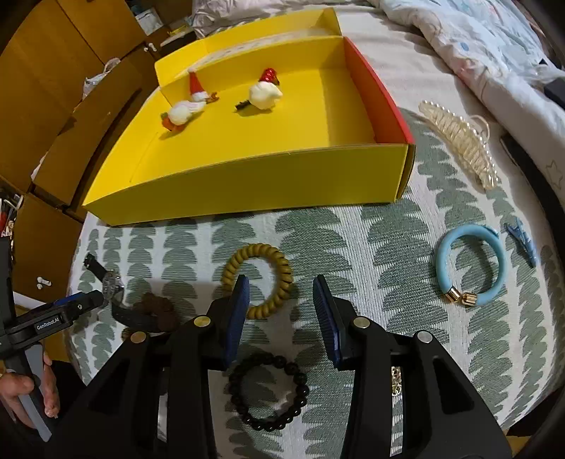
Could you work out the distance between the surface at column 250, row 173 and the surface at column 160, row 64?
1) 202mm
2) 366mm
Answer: 2
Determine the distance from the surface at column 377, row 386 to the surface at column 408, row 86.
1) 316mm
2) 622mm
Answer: 1
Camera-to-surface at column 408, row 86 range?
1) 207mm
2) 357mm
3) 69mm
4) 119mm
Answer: 1
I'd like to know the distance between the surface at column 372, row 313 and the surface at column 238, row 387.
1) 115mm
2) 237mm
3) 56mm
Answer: 1
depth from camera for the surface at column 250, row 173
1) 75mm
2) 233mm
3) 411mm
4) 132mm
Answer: 4
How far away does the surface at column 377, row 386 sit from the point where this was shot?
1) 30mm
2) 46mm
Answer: 2
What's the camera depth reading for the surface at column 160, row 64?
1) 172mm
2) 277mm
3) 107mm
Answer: 2
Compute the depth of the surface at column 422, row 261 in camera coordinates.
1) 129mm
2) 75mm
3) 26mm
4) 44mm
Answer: 1
